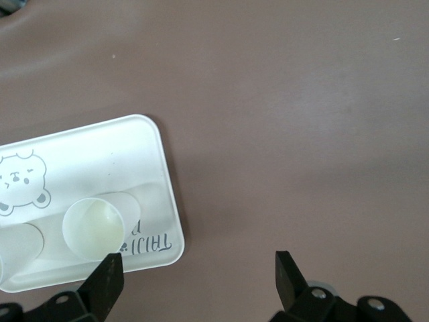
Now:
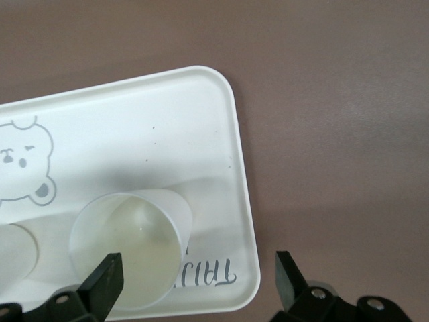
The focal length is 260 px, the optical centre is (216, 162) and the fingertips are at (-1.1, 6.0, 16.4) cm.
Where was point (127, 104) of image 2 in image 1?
[93, 139]
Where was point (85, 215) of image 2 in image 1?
[70, 213]
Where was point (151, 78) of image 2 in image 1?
[106, 123]
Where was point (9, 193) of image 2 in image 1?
[19, 201]
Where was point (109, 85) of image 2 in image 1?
[79, 128]
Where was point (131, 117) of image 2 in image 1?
[96, 147]
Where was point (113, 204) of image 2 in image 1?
[87, 204]
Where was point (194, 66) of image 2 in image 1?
[132, 115]
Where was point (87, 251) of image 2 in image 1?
[74, 236]
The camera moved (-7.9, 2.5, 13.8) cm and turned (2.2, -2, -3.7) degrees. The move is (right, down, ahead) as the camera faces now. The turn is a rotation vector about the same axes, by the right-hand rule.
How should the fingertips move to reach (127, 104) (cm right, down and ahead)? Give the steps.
Match in image 1: (93, 139)
Lens distortion: small
Corrected for the turn = (93, 139) rotated by (-2.2, 2, 3.7) degrees = (106, 142)
Disparity in y = 142 − 104 = 38 px
Pixels from centre = 142 − 162 = -20 px
Depth = (focal length × move down − pixels from centre × move ahead) ÷ disparity = (260 × 2.5 − (-20) × 13.8) ÷ 38 = (650 − (-276)) ÷ 38 = 926 ÷ 38 = 24.4 cm
Right of the camera = (x − centre x) × depth ÷ focal length = (127 − 216) × 24.4 ÷ 260 = -8.4 cm
Down from the camera = (y − centre y) × depth ÷ focal length = (104 − 162) × 24.4 ÷ 260 = -5.4 cm
From the fingertips = (right, down, depth) − fingertips = (-8.4, -5.4, 24.4) − (-1.1, 6.0, 16.4) = (-7.3, -11.4, 8.0) cm
If I closed now, would that point be between the fingertips? no
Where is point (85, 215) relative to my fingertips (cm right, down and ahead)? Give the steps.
Match in image 1: (70, 213)
Lens distortion: small
Corrected for the turn = (70, 213) rotated by (-2.2, 2, 3.7) degrees = (77, 213)
Disparity in x = 77 − 85 = -8 px, too small to triangulate
Depth ≈ 17.5 cm
Right of the camera = (x − centre x) × depth ÷ focal length = (85 − 216) × 17.5 ÷ 260 = -8.8 cm
Down from the camera = (y − centre y) × depth ÷ focal length = (215 − 162) × 17.5 ÷ 260 = 3.6 cm
From the fingertips = (right, down, depth) − fingertips = (-8.8, 3.6, 17.5) − (-1.1, 6.0, 16.4) = (-7.7, -2.4, 1.1) cm
If I closed now, would that point be between the fingertips? no
